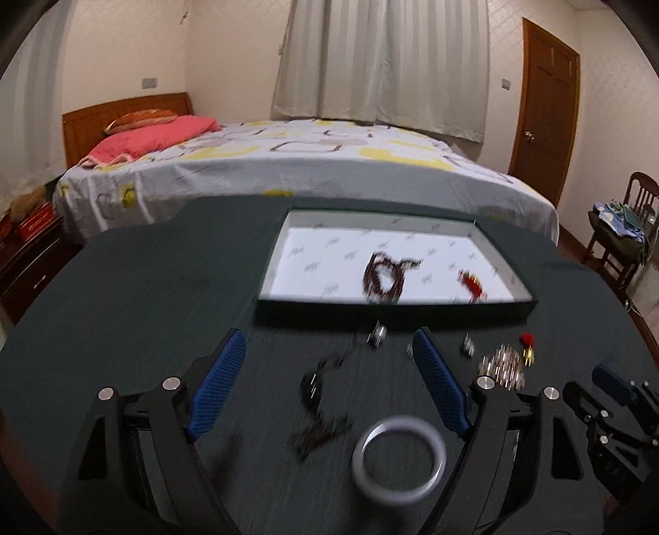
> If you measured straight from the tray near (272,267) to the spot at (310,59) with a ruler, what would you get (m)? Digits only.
1.92
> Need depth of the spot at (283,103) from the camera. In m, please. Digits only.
1.65
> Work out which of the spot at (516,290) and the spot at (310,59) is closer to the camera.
spot at (516,290)
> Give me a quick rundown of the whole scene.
A dark table in a bedroom holds a shallow white box with dark edges, with some jewelry inside it and more lying loose nearby, plus a silver ring-shaped item. Black gripper fingers with blue pads reach in from the bottom of the frame. Behind the table are a bed, pale curtains, a wooden door and a chair with some cloth on it.
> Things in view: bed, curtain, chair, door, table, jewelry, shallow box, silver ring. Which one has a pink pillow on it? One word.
Bed
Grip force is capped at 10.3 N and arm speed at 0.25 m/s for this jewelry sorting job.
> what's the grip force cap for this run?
The grip force cap is 10.3 N.
